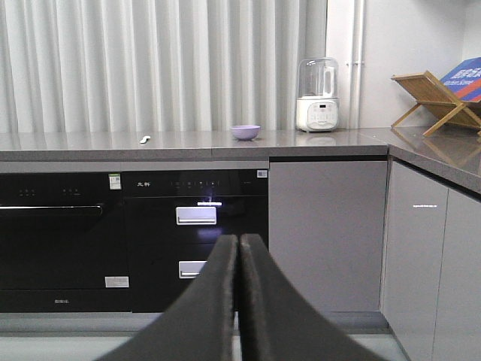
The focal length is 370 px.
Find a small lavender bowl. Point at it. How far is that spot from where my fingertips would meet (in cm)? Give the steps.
Where the fingertips would meet: at (241, 261), depth ≈ 12.0 cm
Small lavender bowl: at (246, 131), depth ≈ 158.8 cm
Forward = object depth − fingertip depth = 158.8 − 12.0 = 146.8 cm
Right of the fingertips ≈ 2.1 cm
Down from the fingertips ≈ -18.3 cm
Distance = √(forward² + right² + down²) = √(146.8² + 2.1² + (-18.3)²) = 148.0 cm
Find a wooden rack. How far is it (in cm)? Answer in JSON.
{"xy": [440, 101], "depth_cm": 170.7}
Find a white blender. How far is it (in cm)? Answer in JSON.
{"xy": [316, 93], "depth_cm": 190.1}
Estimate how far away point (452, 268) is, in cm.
104.2
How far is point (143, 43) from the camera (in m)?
2.015
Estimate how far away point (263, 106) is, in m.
2.075
